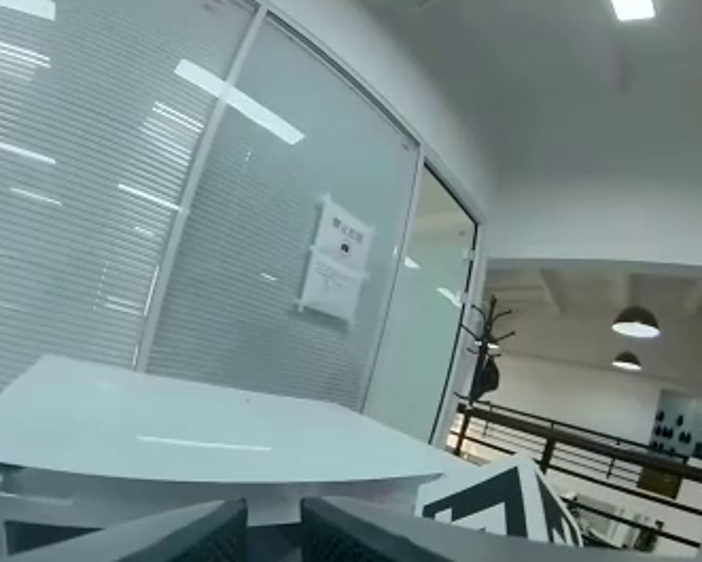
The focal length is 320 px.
Q: How far is the surface at (100,404) to the surface at (323,155)?
A: 133 cm.
Q: If you measured straight from the surface at (141,196) to the surface at (510,119) with a ruler, what would you get?
A: 305 cm.
Q: Say how far the surface at (425,238) is from the surface at (404,404).
A: 99 cm.
Q: With the surface at (141,196) as zero, what's the depth of the surface at (404,404)?
A: 102 cm.
